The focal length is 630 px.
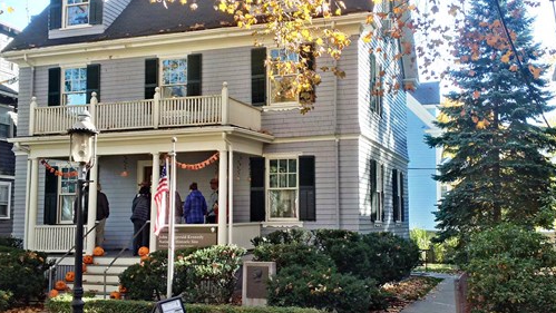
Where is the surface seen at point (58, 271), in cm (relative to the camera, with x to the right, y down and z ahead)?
(-568, 297, 1637)

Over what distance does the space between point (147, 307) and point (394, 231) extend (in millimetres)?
12247

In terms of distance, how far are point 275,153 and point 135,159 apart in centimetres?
440

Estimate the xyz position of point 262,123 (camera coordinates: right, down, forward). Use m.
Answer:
(-0.43, -0.92, 17.30)

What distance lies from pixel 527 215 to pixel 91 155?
49.1 ft

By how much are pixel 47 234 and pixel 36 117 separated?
10.9 ft

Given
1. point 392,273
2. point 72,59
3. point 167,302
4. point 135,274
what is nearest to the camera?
point 167,302

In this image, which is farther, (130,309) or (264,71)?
(264,71)

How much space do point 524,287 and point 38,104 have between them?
15552 millimetres

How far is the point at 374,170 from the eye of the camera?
60.5ft

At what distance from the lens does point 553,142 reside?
20.7 m

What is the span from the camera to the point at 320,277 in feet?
36.3

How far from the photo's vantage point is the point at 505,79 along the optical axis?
69.1 feet

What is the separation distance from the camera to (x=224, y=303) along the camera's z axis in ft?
39.7

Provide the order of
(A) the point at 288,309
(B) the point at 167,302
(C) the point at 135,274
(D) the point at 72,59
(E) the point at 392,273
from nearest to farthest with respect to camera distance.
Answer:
(B) the point at 167,302
(A) the point at 288,309
(C) the point at 135,274
(E) the point at 392,273
(D) the point at 72,59

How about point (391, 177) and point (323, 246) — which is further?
point (391, 177)

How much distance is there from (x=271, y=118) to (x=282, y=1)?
5820mm

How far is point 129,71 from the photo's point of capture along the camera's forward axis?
1868 centimetres

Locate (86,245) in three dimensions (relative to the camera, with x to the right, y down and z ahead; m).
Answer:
(-4.99, 2.32, 16.47)

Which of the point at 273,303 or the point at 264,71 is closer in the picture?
the point at 273,303

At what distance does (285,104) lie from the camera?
56.2 feet

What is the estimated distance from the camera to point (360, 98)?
16.8m

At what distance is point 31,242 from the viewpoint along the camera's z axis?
1684cm
